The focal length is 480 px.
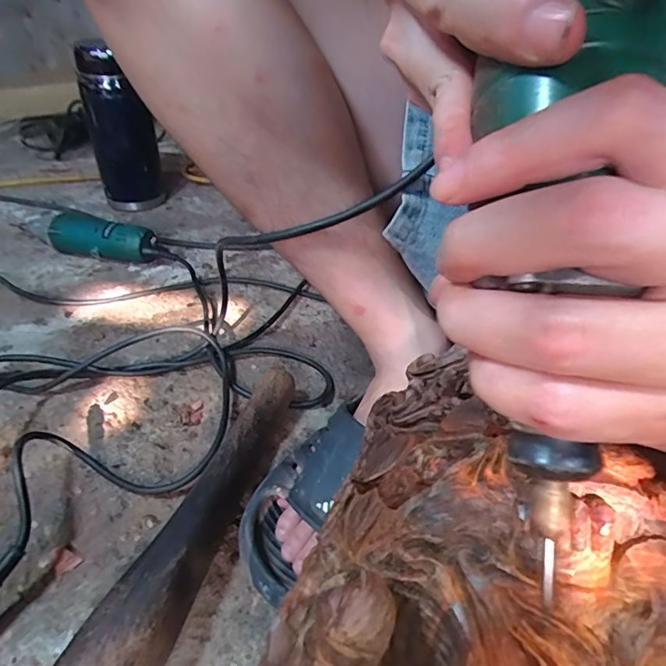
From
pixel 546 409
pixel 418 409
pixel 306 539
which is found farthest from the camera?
pixel 306 539

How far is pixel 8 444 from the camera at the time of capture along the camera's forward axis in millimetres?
418

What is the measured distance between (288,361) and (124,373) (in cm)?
16.5

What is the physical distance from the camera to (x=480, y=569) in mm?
155

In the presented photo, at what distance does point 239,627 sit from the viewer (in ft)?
1.04

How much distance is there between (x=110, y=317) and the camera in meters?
0.58

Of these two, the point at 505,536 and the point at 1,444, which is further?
the point at 1,444

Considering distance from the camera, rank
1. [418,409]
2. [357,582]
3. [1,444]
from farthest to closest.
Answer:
[1,444] → [418,409] → [357,582]

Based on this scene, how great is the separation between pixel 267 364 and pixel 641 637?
40.7cm

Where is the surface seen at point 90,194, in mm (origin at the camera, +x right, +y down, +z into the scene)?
(-439, -251, 874)

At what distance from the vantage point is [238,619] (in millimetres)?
320

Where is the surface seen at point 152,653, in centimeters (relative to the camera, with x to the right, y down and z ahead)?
(-10.1, 17.8, 26.9)

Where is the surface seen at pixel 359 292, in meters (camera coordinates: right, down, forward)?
(0.018, -0.029, 0.341)

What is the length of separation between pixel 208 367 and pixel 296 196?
25.0 cm

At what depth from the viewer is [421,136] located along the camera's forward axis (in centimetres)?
30.4

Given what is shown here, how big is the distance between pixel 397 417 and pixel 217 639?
7.81 inches

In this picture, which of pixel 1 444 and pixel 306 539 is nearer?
pixel 306 539

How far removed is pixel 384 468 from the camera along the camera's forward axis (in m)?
0.20

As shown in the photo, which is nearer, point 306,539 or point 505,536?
point 505,536

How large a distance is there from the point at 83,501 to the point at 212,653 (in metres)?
0.16

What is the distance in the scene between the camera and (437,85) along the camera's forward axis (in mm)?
165

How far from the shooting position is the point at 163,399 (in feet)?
1.53

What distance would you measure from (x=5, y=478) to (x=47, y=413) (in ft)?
0.23
